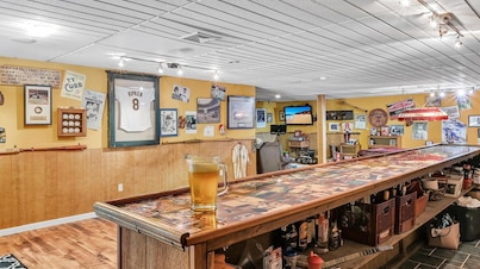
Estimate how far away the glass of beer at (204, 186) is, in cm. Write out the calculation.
Edges: (207, 157), (207, 211)
Real span: about 22.7 cm
Span in pixels = 211 - 157 = 54 px
Focal length: about 340 px
Distance from the camera = focal length * real span / span in pixels = 340 * 22.7 / 54 = 142.9 cm
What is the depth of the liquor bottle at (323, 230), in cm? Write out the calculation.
Edges: (323, 213), (322, 252)
Real span: about 24.6 cm
Span in pixels = sqrt((323 - 322)^2 + (252 - 213)^2) = 39 px
Distance from the camera = focal length * real span / span in pixels = 340 * 24.6 / 39 = 214.5 cm
